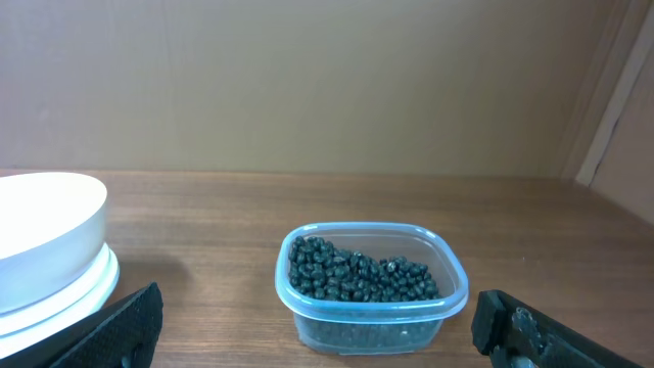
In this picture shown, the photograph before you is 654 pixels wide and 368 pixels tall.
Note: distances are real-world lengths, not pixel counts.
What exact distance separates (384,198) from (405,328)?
1.006 feet

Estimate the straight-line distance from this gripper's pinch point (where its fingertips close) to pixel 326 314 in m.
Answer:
0.162

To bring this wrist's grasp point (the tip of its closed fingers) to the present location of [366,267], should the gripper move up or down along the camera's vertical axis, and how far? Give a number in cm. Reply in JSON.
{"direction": "down", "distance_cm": 4.6}

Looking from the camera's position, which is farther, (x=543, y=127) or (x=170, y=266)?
(x=543, y=127)

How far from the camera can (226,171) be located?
630mm

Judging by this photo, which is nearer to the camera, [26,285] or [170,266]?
[26,285]

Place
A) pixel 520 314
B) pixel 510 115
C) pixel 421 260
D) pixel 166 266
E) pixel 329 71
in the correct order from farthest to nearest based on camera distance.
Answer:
pixel 510 115 > pixel 329 71 > pixel 166 266 > pixel 421 260 > pixel 520 314

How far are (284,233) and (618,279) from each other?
1.357 feet

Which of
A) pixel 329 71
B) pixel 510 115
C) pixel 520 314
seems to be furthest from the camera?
pixel 510 115

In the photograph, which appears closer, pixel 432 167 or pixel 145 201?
pixel 145 201

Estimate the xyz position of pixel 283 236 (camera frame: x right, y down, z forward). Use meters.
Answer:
(-0.054, 0.072, 0.447)

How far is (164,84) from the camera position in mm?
558

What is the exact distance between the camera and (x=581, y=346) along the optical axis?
0.063 m

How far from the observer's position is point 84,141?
23.50 inches

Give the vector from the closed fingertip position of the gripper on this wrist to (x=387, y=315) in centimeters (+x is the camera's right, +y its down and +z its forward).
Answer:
(4.8, 6.3, 15.0)

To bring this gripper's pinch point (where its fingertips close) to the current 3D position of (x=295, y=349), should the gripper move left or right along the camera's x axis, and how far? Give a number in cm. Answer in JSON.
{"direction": "left", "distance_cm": 2.4}

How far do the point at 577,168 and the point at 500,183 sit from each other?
0.178 metres

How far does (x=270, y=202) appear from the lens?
52.7 cm

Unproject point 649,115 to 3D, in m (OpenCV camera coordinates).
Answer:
(0.530, -0.111, 0.535)

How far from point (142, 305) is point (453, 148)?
625mm

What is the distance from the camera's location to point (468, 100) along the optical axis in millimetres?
588

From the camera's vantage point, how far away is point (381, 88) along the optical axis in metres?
0.574

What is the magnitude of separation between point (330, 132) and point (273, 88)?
0.127 metres

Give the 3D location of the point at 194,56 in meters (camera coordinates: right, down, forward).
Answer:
(-0.212, -0.208, 0.541)

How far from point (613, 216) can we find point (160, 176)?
2.537ft

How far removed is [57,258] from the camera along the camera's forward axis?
0.264 meters

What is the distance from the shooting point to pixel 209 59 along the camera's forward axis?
544 millimetres
